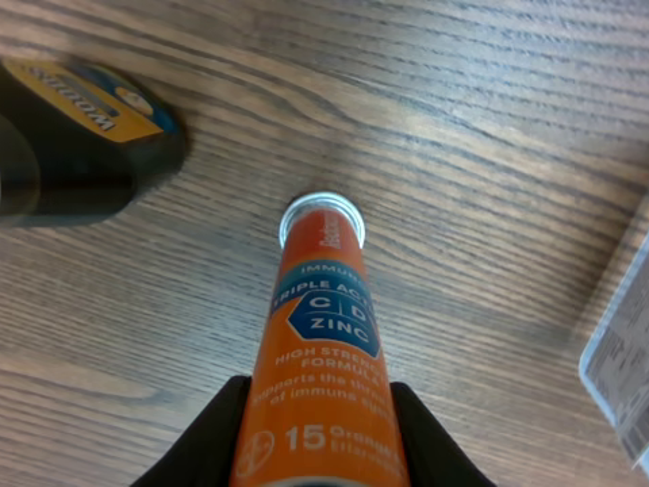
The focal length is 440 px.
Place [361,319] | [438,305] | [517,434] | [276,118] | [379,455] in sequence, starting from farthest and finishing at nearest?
[517,434]
[438,305]
[276,118]
[361,319]
[379,455]

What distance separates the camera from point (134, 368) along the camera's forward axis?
0.213 metres

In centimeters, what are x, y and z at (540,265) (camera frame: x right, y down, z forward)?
(9.0, 0.9, 18.5)

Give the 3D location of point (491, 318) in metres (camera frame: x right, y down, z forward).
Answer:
(0.074, 0.033, 0.194)

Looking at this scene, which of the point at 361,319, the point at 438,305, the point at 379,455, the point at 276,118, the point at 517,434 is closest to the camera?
the point at 379,455

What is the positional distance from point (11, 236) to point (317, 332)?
175 mm

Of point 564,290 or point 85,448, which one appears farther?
point 85,448

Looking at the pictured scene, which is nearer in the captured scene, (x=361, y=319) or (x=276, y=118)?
(x=361, y=319)

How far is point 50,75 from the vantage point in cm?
12.5

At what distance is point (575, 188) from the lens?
0.173 metres

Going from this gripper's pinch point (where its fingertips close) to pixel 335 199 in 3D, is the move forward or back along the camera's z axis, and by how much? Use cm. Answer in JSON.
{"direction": "forward", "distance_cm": 8.1}

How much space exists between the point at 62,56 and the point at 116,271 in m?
0.090

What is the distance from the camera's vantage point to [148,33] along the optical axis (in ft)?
0.530

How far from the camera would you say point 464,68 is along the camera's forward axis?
16.1 cm

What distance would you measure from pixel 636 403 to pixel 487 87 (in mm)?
122

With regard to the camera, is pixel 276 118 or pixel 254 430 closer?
pixel 254 430

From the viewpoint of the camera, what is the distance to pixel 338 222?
0.155 meters

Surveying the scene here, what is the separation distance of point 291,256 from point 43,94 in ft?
0.256

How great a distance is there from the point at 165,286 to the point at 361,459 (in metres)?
0.156

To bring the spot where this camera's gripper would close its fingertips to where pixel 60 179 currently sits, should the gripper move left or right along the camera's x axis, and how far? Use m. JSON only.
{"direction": "left", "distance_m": 0.061}

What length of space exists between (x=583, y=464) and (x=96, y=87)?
0.890ft

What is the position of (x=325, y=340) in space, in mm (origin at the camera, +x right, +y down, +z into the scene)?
(0, 19, 85)

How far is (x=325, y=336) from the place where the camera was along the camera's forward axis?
0.086 metres

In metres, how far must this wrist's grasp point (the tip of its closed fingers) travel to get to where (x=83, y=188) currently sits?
0.078

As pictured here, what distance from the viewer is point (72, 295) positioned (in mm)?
201

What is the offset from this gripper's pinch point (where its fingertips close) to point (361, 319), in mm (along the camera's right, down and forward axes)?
(11, -17, 2)

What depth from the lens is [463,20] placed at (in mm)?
156
